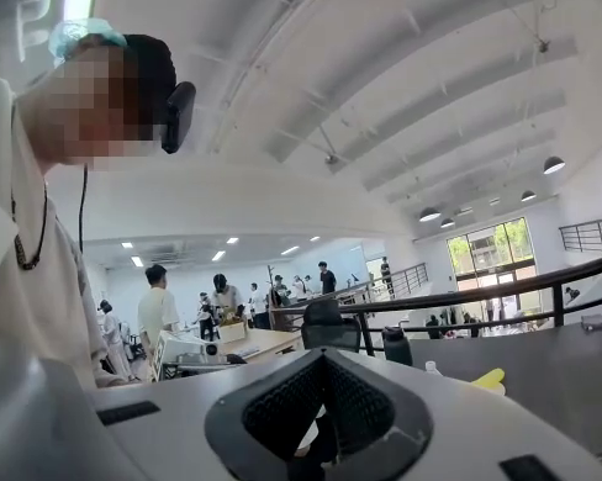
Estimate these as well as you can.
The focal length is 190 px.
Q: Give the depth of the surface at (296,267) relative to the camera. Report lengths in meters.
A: 5.87
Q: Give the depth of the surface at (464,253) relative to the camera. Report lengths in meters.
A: 5.22
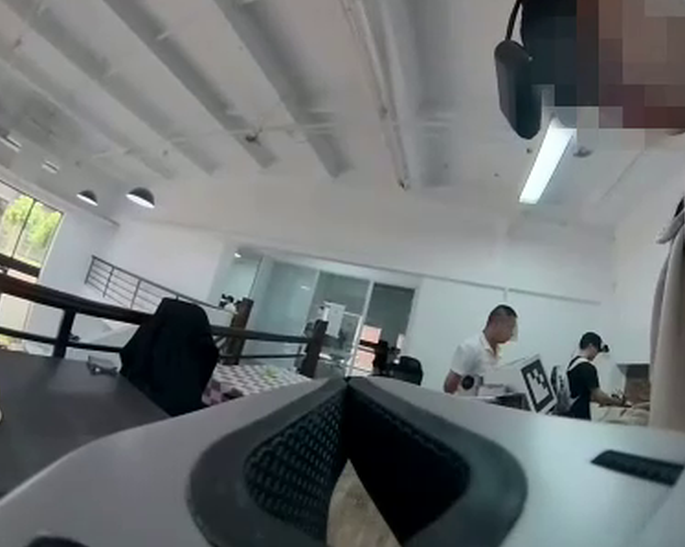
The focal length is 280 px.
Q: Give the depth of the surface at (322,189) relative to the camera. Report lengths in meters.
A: 4.46
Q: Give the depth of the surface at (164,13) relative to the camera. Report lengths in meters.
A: 1.90
